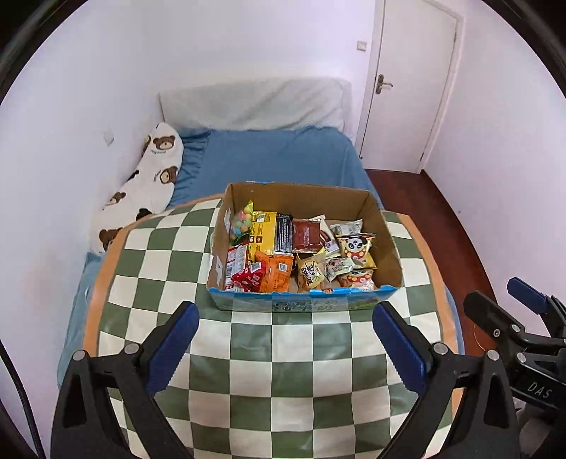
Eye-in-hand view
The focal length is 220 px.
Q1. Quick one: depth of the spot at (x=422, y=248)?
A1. 53.2 centimetres

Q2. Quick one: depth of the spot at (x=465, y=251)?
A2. 152.7 centimetres

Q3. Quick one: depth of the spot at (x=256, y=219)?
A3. 48.7 centimetres

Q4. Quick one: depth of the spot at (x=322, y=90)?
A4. 141.7 centimetres

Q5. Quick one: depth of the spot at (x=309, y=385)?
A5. 33.9 centimetres

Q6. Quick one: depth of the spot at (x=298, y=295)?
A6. 32.6 centimetres

